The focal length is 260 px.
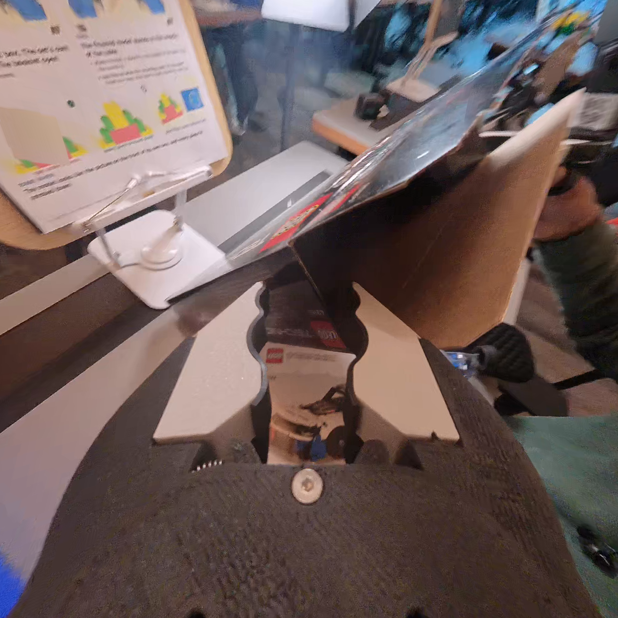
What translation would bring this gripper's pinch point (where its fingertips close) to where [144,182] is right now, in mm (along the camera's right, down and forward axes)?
(-233, -164, 214)

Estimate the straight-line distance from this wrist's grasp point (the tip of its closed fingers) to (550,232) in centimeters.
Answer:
37.6

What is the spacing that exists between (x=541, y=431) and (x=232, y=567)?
1.608ft

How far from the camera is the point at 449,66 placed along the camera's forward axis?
1.403 m

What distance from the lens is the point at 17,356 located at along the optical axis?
378mm

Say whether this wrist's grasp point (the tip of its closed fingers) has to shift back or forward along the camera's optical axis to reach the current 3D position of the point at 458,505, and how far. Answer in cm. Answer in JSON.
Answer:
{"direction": "back", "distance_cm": 10.5}

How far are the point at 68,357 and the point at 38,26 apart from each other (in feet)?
1.270

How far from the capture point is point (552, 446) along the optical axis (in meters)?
0.338

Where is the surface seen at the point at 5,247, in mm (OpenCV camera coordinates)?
(-1492, -303, 1274)

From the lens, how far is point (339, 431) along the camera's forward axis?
0.343 m

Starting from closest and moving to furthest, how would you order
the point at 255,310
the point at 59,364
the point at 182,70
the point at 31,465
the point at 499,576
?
the point at 499,576 → the point at 255,310 → the point at 31,465 → the point at 182,70 → the point at 59,364

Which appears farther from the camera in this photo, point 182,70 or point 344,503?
point 182,70

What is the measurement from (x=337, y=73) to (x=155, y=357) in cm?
428.6

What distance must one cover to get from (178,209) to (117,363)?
0.298m

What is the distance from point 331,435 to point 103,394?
1.073 ft

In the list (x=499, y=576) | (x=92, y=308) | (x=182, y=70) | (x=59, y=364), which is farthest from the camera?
(x=92, y=308)

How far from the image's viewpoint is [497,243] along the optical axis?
0.481ft

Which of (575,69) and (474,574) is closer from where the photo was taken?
(474,574)

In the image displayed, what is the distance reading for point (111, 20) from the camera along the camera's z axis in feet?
0.958

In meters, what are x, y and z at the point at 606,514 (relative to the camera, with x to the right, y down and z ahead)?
(0.289, 0.200, 0.252)

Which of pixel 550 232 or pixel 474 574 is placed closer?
pixel 474 574

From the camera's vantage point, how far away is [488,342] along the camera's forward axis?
0.507 m

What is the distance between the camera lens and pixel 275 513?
0.152 ft

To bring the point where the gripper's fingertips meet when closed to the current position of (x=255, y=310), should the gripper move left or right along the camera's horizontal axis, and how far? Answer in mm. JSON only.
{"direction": "left", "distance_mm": 22}

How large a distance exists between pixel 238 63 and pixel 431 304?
8.376ft

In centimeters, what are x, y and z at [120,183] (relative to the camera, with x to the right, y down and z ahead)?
(-25.2, -16.8, 34.6)

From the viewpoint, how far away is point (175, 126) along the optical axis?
14.75 inches
